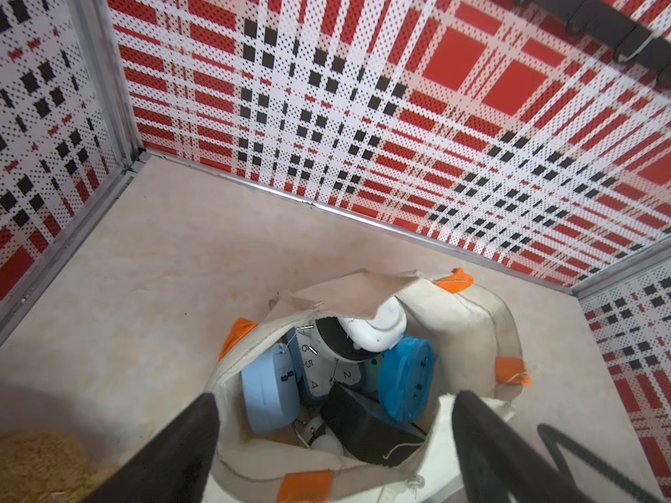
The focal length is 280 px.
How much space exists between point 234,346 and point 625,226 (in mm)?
874

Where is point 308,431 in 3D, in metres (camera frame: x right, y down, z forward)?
(-0.034, 0.210, 0.356)

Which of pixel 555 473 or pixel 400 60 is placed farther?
pixel 400 60

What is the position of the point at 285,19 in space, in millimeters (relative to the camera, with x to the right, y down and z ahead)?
(-74, -322, 415)

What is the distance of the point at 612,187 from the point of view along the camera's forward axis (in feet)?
1.926

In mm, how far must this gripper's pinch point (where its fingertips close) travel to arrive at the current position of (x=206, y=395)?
42

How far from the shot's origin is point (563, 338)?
0.682m

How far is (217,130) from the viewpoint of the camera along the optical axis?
57.2cm

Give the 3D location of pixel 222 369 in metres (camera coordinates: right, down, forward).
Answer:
(-0.101, 0.099, 0.253)

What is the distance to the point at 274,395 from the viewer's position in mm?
318

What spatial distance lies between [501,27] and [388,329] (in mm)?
428

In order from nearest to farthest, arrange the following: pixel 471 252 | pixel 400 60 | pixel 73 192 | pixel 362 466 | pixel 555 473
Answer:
pixel 555 473, pixel 362 466, pixel 400 60, pixel 73 192, pixel 471 252

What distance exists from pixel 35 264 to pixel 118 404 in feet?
0.895

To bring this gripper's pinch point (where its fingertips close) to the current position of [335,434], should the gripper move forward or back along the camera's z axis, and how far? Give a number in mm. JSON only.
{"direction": "forward", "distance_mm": 236}

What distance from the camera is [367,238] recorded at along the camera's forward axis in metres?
0.653

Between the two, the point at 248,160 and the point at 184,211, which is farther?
the point at 248,160

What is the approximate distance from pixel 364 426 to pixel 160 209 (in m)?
0.484

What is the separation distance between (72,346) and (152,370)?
0.340ft

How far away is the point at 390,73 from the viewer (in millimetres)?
461

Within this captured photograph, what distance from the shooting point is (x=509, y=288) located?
71.7 cm

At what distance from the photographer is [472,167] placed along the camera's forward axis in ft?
1.937

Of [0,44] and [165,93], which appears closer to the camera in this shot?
[0,44]

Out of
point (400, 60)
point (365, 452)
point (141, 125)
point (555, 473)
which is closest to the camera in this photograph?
point (555, 473)

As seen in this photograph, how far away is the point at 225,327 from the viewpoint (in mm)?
448

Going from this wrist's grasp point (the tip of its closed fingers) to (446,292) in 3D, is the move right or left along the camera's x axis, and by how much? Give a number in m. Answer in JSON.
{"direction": "right", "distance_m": 0.140}

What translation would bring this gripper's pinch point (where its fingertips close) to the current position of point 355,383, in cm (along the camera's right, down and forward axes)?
(2.9, 13.6, 33.1)
